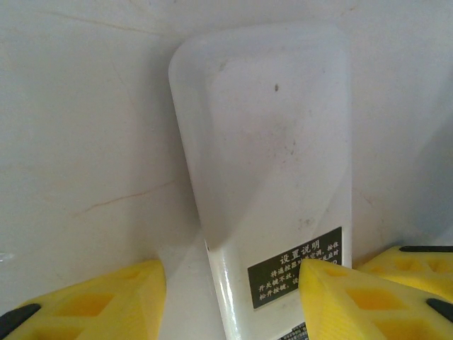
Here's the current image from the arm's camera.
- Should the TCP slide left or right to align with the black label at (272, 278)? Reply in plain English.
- In the photo, the black label at (272, 278) is found to the right of the gripper.
